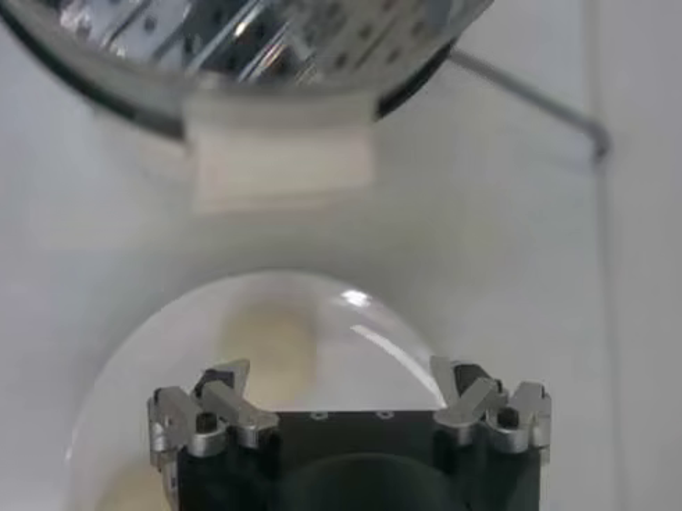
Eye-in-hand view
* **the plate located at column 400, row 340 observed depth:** 391 mm
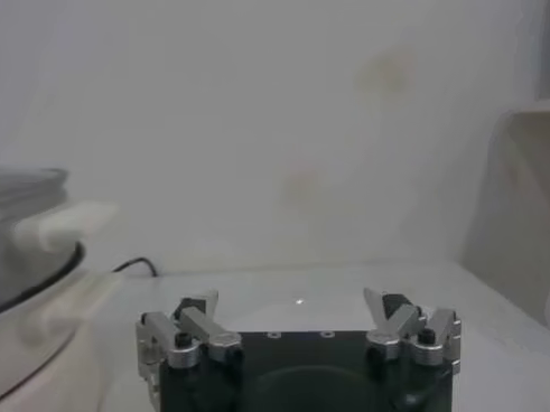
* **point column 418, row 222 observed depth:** 640 mm
